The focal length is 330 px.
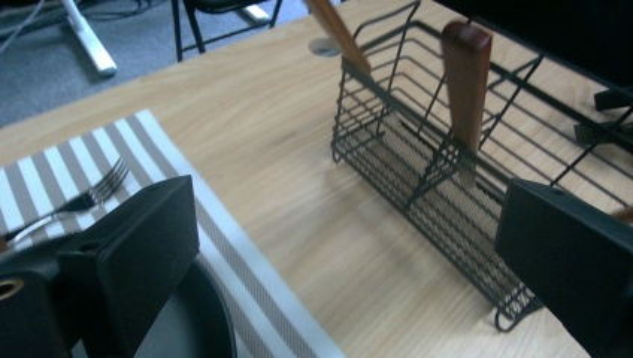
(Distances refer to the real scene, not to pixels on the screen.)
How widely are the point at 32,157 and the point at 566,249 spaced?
41.8 cm

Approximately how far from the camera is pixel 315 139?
35.0cm

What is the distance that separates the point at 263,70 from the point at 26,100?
4.438ft

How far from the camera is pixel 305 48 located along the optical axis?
1.483 feet

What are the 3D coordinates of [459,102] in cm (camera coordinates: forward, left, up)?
(14.2, -6.2, 3.4)

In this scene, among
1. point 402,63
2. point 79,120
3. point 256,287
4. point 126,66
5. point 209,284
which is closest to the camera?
point 209,284

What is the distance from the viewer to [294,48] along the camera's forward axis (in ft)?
1.479

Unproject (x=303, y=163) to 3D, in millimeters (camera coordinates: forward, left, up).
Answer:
(330, 13, 16)

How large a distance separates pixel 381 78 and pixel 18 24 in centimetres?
191.4

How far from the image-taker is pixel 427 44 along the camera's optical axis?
472mm

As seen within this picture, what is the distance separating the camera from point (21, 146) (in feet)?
1.066

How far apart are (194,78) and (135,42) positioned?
140.7cm

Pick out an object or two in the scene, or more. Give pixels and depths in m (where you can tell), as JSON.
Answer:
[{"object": "placemat", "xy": [150, 149], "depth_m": 0.330}, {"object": "brown handle", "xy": [468, 73], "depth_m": 0.118}, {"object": "caddy", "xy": [448, 172]}, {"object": "fork", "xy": [82, 197], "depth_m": 0.287}]

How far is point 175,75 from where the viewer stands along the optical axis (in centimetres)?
40.5

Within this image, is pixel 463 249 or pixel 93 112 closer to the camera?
pixel 463 249

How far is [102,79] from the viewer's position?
1.338 m

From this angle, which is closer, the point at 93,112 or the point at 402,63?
the point at 93,112

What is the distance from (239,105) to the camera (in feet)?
1.236
